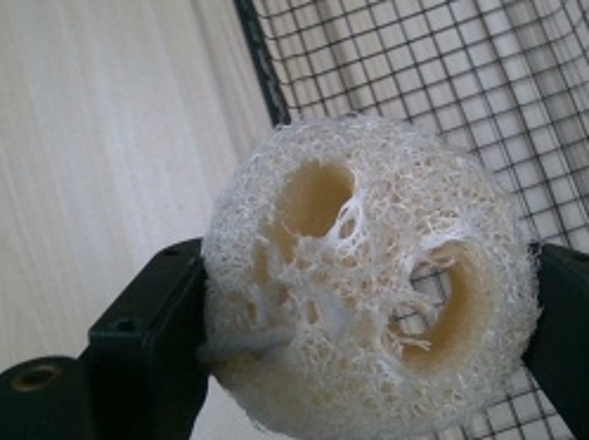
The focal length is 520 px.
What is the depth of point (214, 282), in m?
0.088
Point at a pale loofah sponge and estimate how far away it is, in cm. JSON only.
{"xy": [356, 204], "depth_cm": 8.4}
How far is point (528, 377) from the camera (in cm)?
24.2
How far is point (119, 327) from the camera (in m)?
0.070
